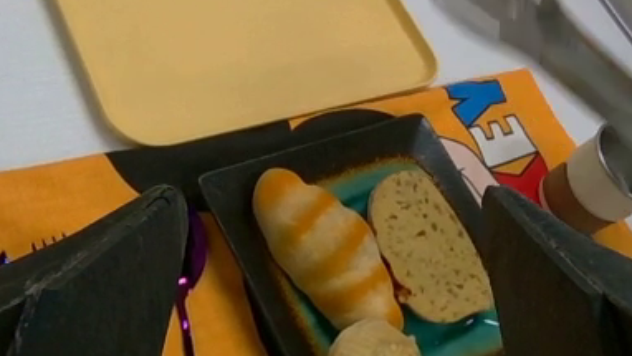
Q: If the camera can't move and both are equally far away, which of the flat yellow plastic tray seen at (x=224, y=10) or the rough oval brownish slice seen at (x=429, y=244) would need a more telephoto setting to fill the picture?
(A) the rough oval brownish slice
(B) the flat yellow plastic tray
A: (A)
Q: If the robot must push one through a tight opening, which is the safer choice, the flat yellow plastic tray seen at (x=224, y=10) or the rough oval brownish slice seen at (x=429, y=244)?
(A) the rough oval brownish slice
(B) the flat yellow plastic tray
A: (A)
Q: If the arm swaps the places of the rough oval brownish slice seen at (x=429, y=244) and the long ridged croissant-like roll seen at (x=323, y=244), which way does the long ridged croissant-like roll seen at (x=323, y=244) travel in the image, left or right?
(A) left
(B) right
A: (B)
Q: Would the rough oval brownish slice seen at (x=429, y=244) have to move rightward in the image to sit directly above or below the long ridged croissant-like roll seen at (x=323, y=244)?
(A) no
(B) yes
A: (A)
